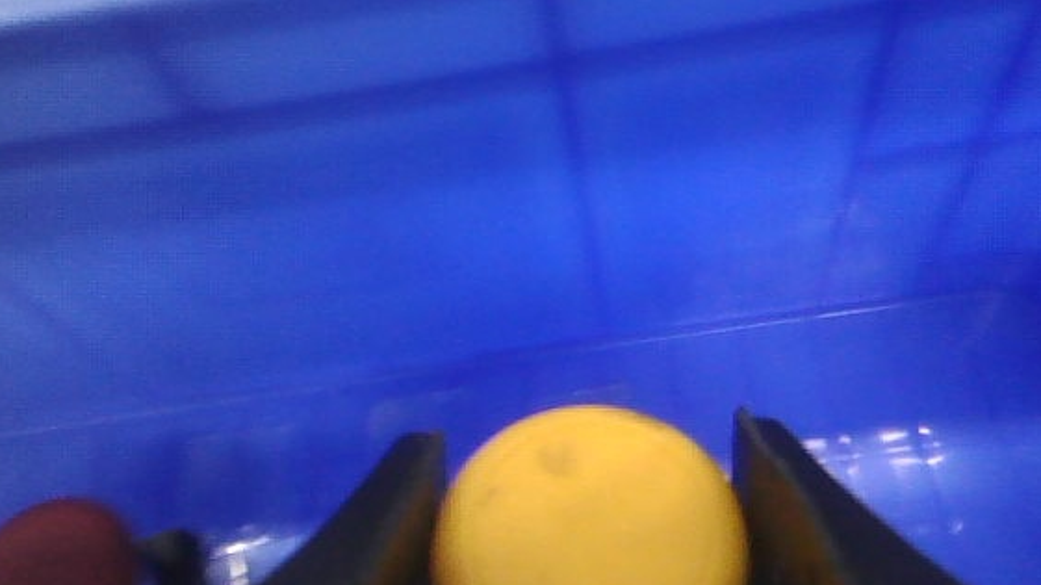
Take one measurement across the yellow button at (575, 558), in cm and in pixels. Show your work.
Actual size ≈ 3.5 cm
Endpoints: (433, 558), (746, 558)
Size in the image = 746 - 433 = 313 px
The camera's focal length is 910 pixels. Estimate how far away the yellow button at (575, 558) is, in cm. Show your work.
Depth = focal length * actual size / size in the image = 910 * 3.5 / 313 = 10.2 cm
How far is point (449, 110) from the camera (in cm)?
18.3
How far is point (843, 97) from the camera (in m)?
0.194
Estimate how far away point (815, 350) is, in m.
0.272
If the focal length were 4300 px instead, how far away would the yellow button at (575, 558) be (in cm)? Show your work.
Depth = focal length * actual size / size in the image = 4300 * 3.5 / 313 = 48.1 cm
